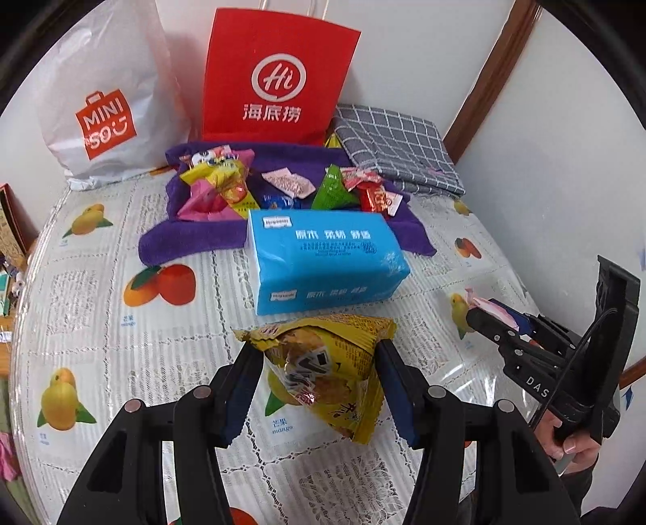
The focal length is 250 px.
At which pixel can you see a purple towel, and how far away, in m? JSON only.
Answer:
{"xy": [194, 238], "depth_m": 0.235}

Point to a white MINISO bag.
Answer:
(105, 101)

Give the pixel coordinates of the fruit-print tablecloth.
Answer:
[81,306]

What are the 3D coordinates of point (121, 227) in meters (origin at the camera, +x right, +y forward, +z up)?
(-0.251, 0.238, 0.066)

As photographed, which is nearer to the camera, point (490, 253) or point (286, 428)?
point (286, 428)

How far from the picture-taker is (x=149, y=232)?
0.697 feet

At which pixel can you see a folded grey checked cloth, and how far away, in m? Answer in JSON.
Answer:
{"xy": [396, 149], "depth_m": 0.457}

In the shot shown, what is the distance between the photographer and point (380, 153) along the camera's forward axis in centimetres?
40.9

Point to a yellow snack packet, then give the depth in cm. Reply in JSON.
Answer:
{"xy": [323, 363], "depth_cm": 9.4}

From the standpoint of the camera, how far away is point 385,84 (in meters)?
0.429

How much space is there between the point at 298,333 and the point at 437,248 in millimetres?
358

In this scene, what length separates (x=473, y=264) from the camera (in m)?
0.385

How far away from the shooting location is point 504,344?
0.149 metres

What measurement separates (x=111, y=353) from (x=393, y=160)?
50.9 centimetres

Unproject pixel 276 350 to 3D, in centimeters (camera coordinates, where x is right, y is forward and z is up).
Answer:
(-1.6, 9.5, -2.8)

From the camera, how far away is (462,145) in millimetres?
591

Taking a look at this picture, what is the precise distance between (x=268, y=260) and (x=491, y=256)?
1.500ft

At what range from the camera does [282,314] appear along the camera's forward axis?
0.774ft

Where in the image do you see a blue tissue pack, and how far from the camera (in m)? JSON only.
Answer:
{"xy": [323, 258], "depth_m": 0.215}

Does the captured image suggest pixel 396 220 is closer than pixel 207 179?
No

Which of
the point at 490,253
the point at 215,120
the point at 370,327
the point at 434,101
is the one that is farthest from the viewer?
the point at 434,101

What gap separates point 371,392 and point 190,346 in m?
0.163

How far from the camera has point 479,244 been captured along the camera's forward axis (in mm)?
436
